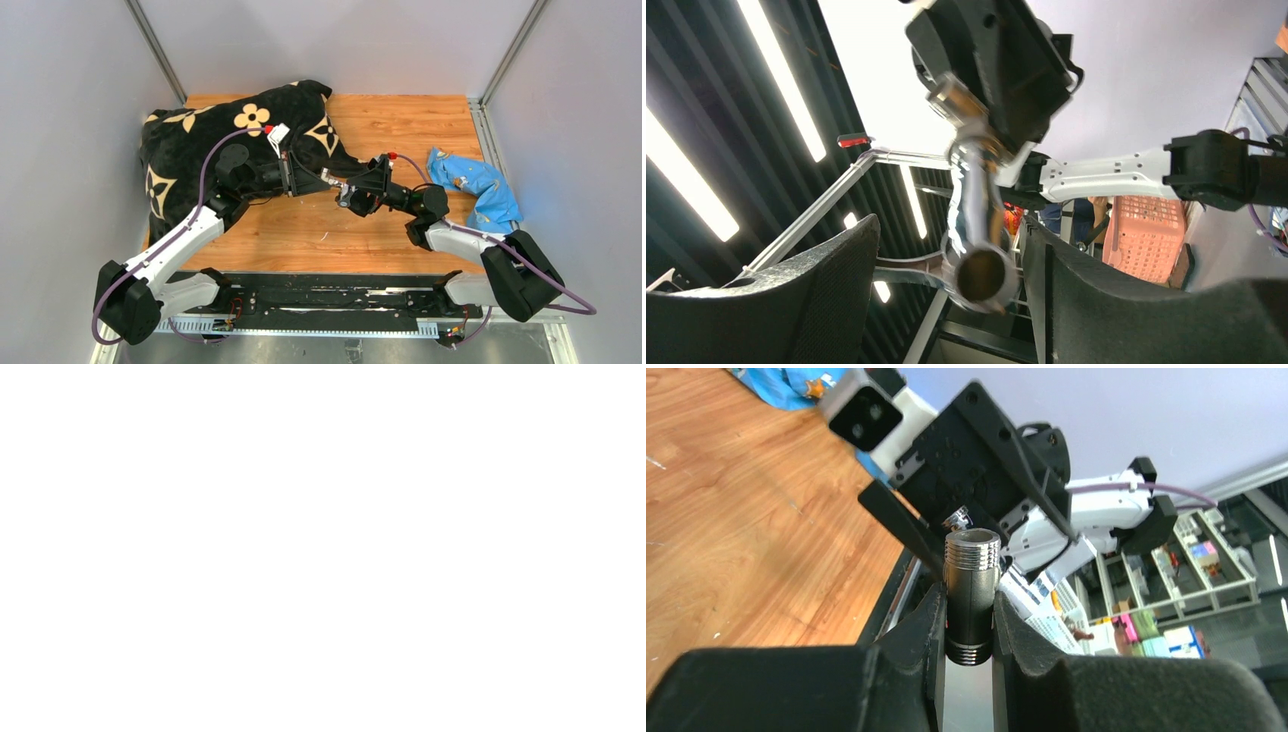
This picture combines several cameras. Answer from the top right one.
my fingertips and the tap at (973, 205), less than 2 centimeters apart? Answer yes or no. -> no
